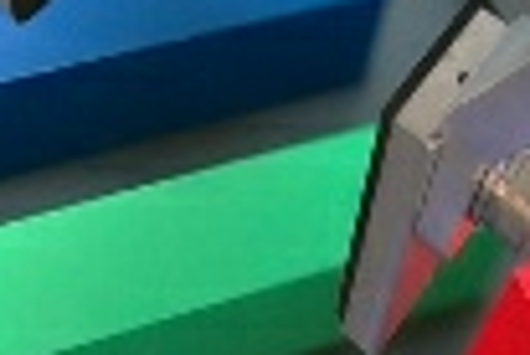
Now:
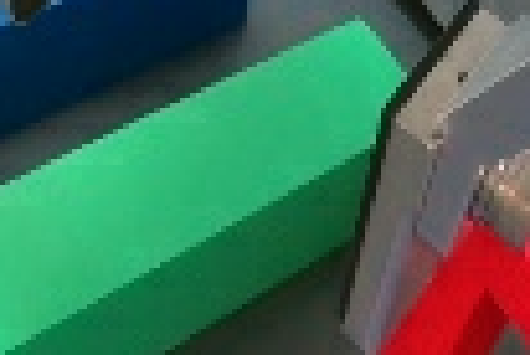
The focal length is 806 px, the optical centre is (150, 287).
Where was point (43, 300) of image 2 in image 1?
[126, 306]
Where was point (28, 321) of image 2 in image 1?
[110, 320]
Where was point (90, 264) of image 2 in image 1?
[171, 283]
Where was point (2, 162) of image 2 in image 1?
[120, 167]
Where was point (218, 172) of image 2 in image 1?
[302, 224]
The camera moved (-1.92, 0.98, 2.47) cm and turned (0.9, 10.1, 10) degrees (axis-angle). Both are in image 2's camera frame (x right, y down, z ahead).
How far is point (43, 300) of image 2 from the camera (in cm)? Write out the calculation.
In image 1: (126, 306)
Lens distortion: small
With the camera's turn undone = (126, 306) rotated by (-0.9, -10.1, -10) degrees = (-13, 336)
Disparity in x = -13 − 43 = -56 px
Pixels from centre = -13 − 150 = -163 px
Depth = (focal length × move right − pixels from centre × move ahead) / disparity = (806 × (-1.92) − (-163) × 2.47) / (-56) = (-1547.52 − (-402.61)) / (-56) = -1144.91 / (-56) = 20.4 cm
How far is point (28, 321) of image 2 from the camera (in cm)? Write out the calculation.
In image 1: (110, 320)
Lens distortion: small, but non-square pixels can throw off triangulation
Depth ≈ 20.1 cm
